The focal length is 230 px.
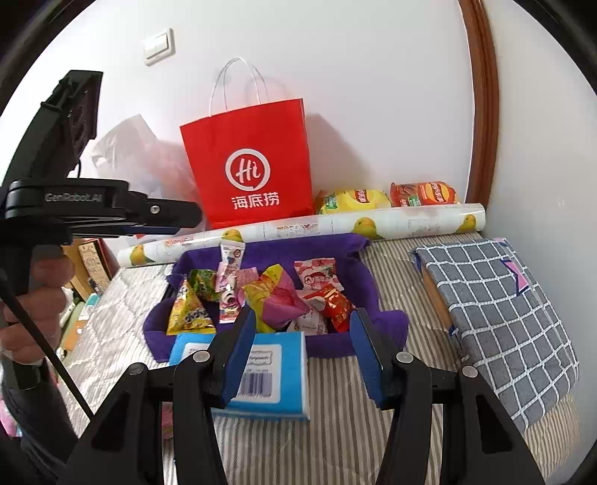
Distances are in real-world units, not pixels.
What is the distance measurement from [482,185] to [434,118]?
0.761 ft

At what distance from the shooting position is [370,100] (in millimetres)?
416

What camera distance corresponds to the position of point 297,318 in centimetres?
28.7

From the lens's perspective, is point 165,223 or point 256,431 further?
point 256,431

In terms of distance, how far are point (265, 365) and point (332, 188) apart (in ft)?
1.483

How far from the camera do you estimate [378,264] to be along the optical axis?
38.7cm

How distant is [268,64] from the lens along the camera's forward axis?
365 millimetres

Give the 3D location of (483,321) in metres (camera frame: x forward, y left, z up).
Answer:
(0.224, -0.237, -0.089)

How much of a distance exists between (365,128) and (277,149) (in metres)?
0.234

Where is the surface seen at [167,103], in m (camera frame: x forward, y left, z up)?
(0.396, 0.329, 0.364)

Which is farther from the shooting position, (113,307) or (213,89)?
(213,89)

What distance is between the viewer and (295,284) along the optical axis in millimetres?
367

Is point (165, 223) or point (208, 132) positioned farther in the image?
point (208, 132)

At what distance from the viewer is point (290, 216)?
1.489 feet

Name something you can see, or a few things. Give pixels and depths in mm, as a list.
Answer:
- basket (335, 246): 396 mm

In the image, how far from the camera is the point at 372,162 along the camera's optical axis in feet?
1.664

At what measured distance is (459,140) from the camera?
45.0 centimetres

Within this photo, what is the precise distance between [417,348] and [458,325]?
0.201ft
